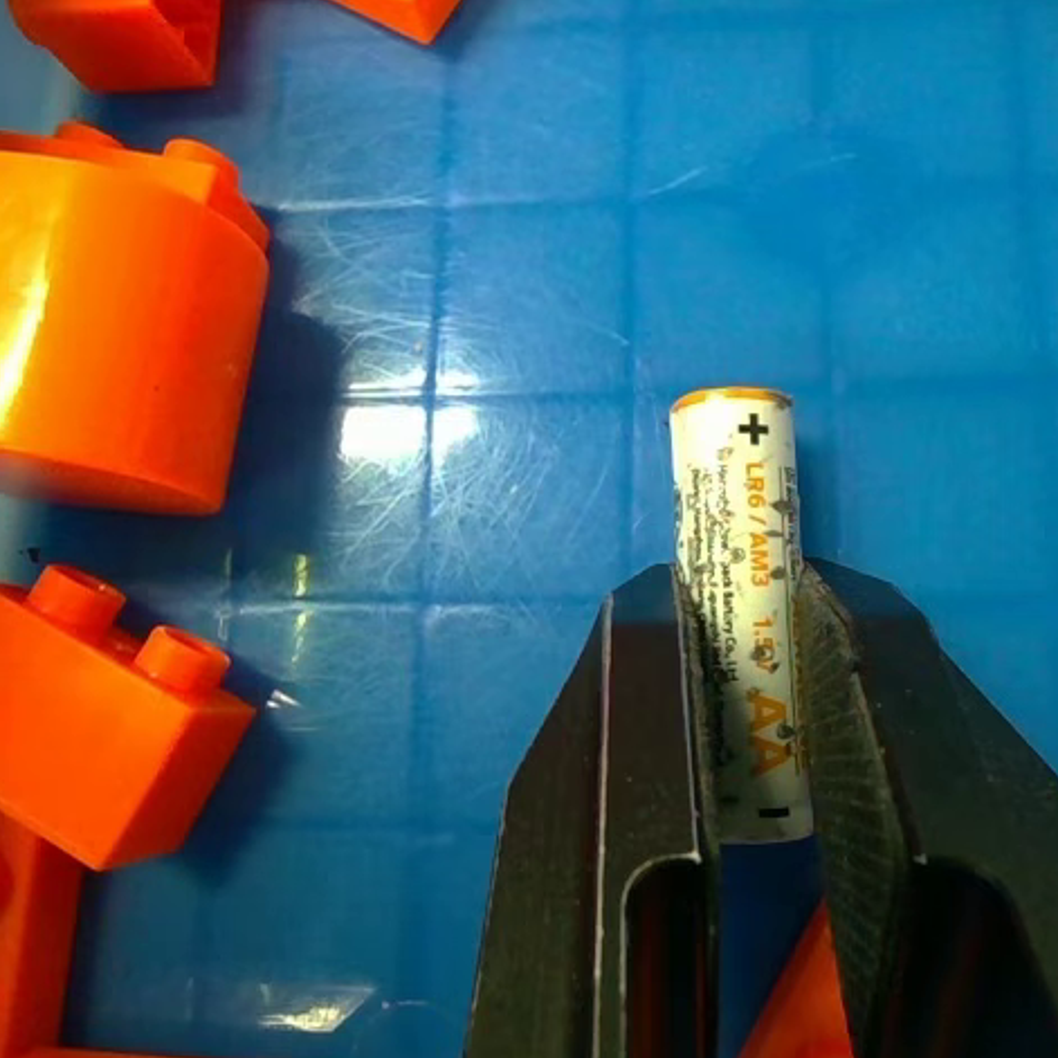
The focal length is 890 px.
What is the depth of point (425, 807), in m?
0.103
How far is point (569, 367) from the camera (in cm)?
11.4
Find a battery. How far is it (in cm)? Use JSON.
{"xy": [733, 434], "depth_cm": 9.5}
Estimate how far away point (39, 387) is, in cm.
8.5
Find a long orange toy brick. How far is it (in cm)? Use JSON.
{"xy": [99, 733], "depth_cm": 9.2}
